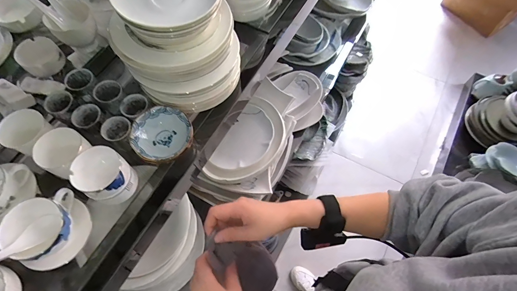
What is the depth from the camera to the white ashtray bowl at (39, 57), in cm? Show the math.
Opposite edges: (22, 41), (56, 74)
Real span parallel to the image plane ≈ 9.3 cm
Apparent span = √((56 − 22)² + (74 − 41)²) = 47 px
Focal length ≈ 280 px
Depth = focal length × real span / apparent span = 280 × 9.3 / 47 = 55.4 cm
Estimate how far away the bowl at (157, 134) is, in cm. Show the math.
Opposite edges: (129, 135), (193, 135)
Real span parallel to the image plane ≈ 11.0 cm
Apparent span = 193 − 129 = 64 px
Depth = focal length × real span / apparent span = 280 × 11.0 / 64 = 48.1 cm
